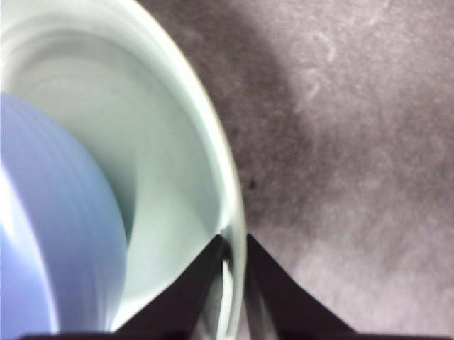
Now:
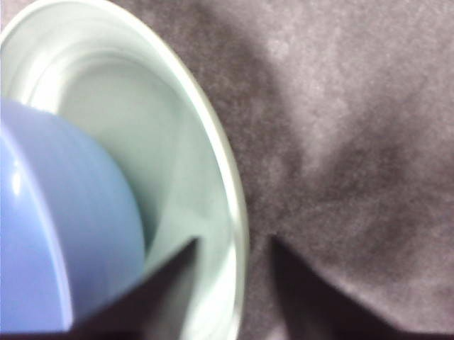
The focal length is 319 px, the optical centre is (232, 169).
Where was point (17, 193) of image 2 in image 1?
out of view
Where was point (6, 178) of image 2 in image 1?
out of view
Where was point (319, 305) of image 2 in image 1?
on the gripper
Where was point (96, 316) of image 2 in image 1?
on the gripper
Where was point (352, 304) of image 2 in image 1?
on the gripper
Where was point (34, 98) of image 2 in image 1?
out of view
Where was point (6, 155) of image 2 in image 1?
out of view
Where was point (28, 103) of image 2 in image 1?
out of view
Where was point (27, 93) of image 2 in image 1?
out of view
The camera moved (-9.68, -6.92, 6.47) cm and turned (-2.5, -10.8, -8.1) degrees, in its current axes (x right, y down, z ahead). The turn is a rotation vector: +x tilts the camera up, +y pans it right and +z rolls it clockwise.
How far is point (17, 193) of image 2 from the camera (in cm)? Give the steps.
In image 1: out of view, so can't triangulate
Estimated depth ≈ 18.7 cm
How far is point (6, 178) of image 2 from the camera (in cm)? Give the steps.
In image 1: out of view, so can't triangulate
Estimated depth ≈ 18.7 cm
